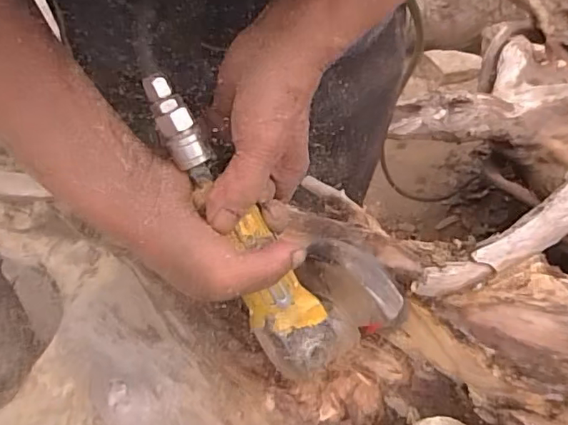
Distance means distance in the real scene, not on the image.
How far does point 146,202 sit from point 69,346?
8.61 inches

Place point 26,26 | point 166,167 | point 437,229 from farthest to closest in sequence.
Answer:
1. point 437,229
2. point 166,167
3. point 26,26

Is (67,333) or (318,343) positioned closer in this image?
(318,343)

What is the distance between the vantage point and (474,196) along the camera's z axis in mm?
1431

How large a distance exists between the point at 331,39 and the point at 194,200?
0.457 feet

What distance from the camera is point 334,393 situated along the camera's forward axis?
0.460 m

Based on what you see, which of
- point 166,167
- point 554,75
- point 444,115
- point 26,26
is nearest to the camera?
point 26,26

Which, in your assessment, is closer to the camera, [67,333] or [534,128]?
[67,333]

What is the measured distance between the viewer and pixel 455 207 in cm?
141.0

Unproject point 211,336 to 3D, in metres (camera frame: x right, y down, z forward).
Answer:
(-0.062, 0.107, 0.465)

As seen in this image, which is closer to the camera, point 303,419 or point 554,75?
point 303,419

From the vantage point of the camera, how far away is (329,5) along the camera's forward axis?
341mm

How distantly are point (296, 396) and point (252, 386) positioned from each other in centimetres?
3.7

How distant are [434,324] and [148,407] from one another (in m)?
0.223

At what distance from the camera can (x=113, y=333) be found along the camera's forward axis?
45.9 centimetres

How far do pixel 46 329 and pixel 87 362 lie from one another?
0.374 m

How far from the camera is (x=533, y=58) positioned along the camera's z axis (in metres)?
1.138

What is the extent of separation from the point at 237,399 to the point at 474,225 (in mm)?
1092

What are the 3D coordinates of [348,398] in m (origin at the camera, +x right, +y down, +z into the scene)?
(0.055, 0.159, 0.459)

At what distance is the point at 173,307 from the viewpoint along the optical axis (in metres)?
0.488

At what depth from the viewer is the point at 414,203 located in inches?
56.98

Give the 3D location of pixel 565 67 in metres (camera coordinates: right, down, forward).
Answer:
(0.589, -0.304, 1.099)

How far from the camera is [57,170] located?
32.6 cm
